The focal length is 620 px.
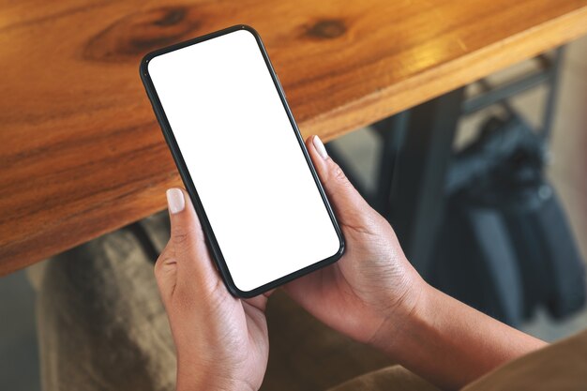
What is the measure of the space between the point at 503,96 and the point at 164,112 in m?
0.77

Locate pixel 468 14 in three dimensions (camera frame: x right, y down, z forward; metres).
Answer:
(0.15, -0.15, 0.53)

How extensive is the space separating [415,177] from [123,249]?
0.40 metres

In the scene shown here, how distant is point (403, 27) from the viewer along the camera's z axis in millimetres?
516

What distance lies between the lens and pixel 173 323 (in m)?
0.46

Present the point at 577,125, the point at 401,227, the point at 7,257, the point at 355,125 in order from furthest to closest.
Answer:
the point at 577,125 → the point at 401,227 → the point at 355,125 → the point at 7,257

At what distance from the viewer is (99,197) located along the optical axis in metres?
0.43

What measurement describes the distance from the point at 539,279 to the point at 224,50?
869 mm

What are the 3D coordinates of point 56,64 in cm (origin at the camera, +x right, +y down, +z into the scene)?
(-18, -10, 49)

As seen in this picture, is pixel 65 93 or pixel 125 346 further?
pixel 125 346

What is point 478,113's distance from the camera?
156 centimetres

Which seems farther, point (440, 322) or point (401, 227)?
point (401, 227)

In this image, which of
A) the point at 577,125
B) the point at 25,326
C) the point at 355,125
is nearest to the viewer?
the point at 355,125

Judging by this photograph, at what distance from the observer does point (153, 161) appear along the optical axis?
17.5 inches

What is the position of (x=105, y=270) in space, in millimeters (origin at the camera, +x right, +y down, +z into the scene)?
(-181, 72, 600)

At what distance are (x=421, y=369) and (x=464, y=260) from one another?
62 centimetres

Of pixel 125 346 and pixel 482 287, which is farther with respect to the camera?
pixel 482 287

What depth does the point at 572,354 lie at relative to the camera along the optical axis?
0.27 m

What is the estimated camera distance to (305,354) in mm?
567

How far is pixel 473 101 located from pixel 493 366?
2.10ft

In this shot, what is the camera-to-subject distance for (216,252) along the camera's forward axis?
1.45 feet

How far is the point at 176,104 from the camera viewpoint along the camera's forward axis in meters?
0.44

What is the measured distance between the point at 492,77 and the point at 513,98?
0.09m
